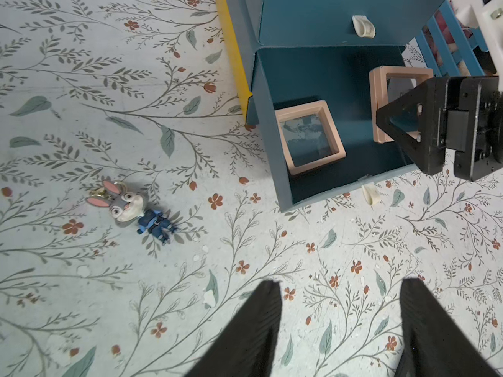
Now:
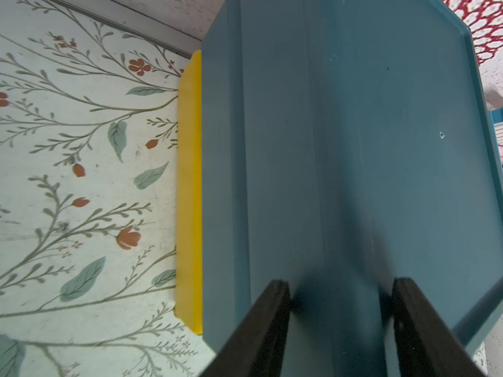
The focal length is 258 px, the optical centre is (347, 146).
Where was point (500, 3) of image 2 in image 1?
out of view
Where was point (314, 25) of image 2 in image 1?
out of view
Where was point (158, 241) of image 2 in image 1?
[227, 90]
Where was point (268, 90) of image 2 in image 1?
out of view
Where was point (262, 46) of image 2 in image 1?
out of view
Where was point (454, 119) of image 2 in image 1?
out of view
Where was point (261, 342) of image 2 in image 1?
on the gripper
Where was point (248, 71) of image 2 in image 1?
out of view
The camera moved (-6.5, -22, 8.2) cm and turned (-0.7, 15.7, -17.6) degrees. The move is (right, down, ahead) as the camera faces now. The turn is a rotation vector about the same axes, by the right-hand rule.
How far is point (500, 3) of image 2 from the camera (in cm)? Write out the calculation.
Same point in image 1: out of view, so can't triangulate
Depth: about 28.6 cm
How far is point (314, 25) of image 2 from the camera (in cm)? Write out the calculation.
Same point in image 1: out of view, so can't triangulate
Depth: about 10.2 cm
